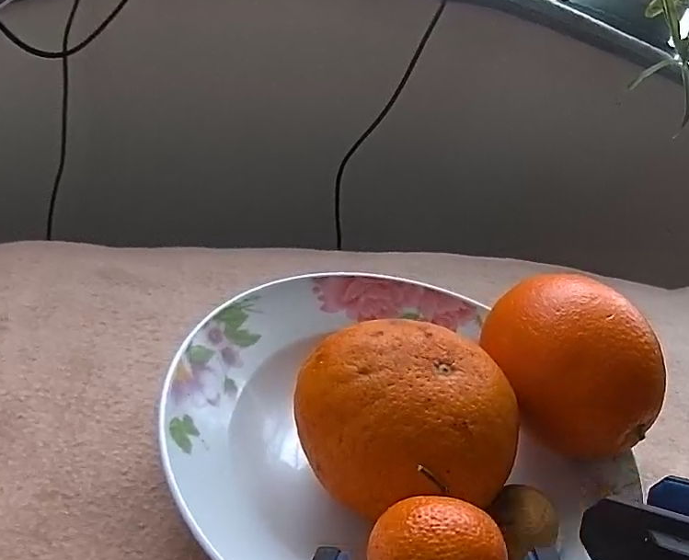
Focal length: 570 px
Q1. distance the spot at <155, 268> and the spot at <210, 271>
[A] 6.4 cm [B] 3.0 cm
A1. [B]

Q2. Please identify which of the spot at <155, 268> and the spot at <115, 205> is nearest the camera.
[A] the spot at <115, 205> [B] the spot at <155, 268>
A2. [B]

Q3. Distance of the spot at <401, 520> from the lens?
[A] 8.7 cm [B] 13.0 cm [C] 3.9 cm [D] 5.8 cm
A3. [B]

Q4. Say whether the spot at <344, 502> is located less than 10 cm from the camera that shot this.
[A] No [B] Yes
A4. [A]

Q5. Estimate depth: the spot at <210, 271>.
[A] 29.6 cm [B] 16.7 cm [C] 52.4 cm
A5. [A]

